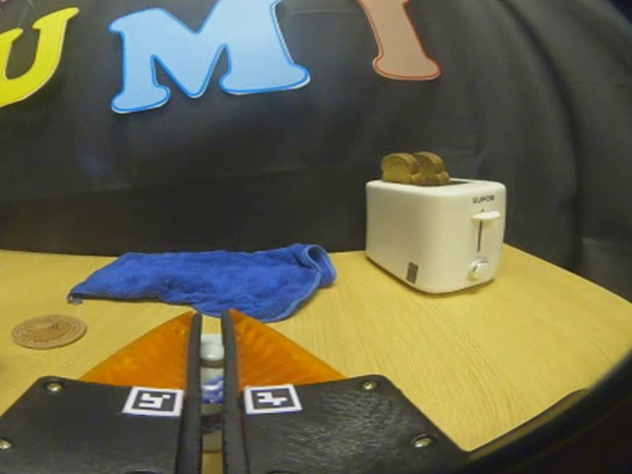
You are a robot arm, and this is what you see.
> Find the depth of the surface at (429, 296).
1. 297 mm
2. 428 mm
2. 428 mm
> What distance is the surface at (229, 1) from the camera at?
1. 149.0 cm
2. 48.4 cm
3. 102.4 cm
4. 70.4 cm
2. 48.4 cm
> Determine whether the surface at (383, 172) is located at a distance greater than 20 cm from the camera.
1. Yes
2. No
1. Yes
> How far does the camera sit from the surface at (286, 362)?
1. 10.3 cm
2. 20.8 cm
1. 10.3 cm
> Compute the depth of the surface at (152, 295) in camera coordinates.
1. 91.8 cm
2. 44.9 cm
2. 44.9 cm
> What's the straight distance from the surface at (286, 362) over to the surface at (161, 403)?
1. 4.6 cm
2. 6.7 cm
1. 4.6 cm
